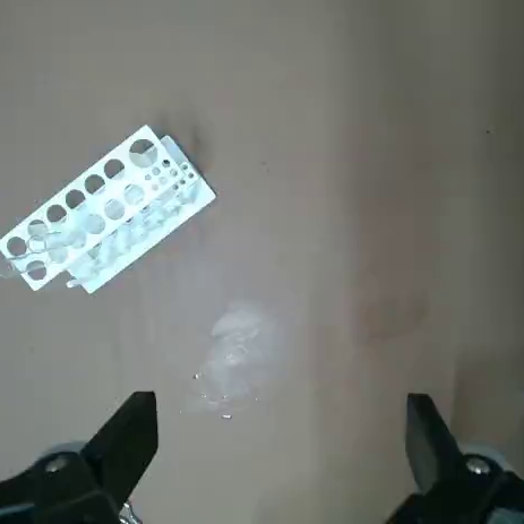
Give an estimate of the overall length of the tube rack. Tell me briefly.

From one end to the other, the tube rack is roughly 9.4 inches.

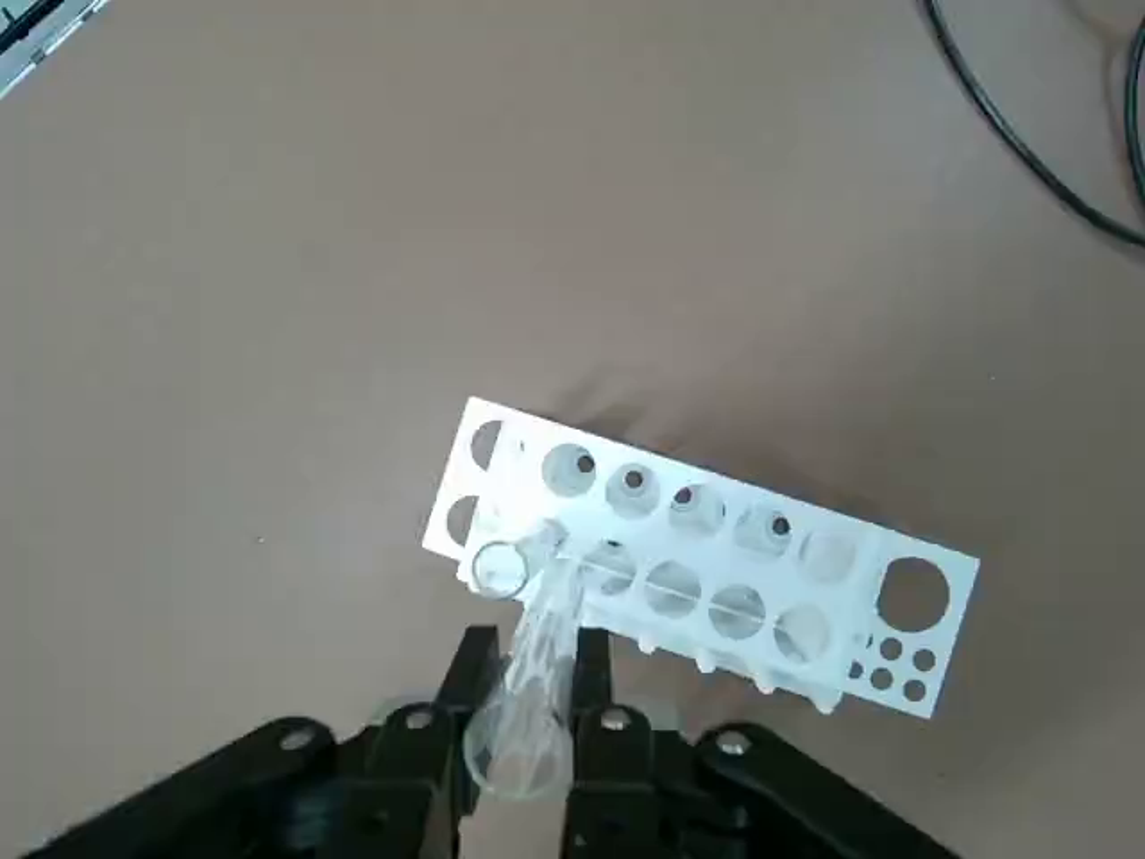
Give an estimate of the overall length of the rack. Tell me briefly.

From one end to the other, the rack is roughly 8.8 inches.

